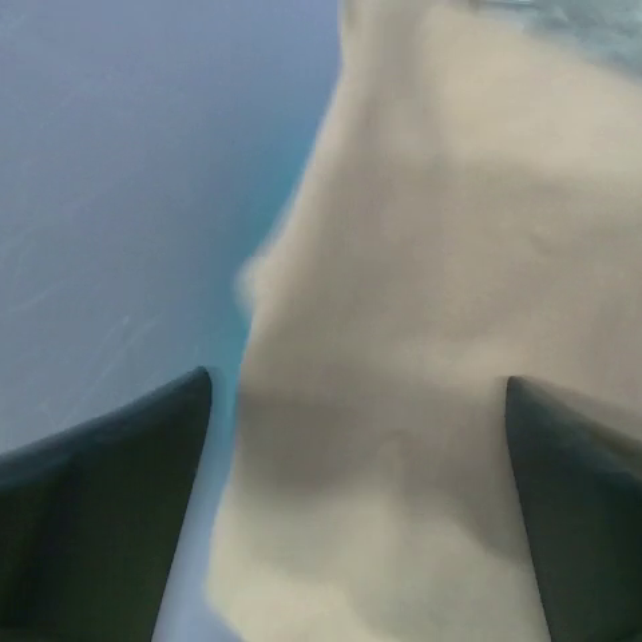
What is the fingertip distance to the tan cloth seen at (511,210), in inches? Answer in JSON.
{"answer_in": 2.8}

